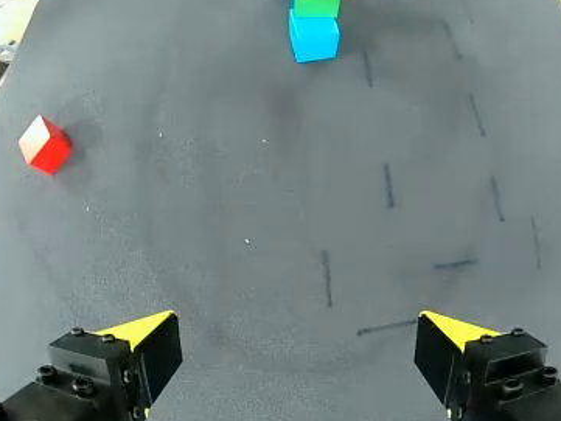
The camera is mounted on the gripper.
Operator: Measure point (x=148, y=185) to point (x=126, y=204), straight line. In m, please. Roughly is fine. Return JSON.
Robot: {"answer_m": 0.02}
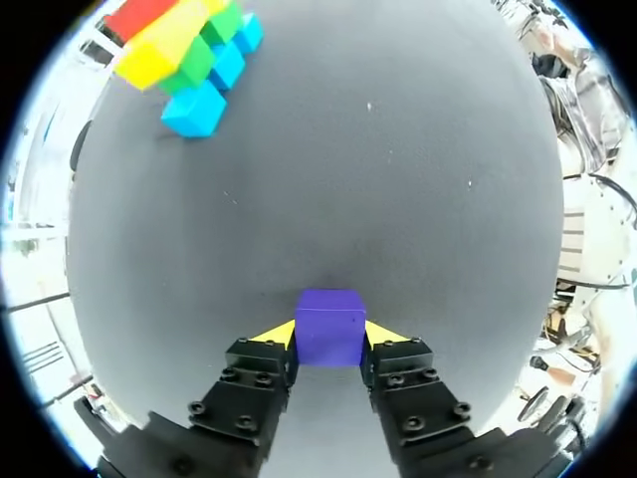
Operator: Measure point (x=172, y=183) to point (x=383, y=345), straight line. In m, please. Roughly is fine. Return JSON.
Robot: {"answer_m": 0.17}
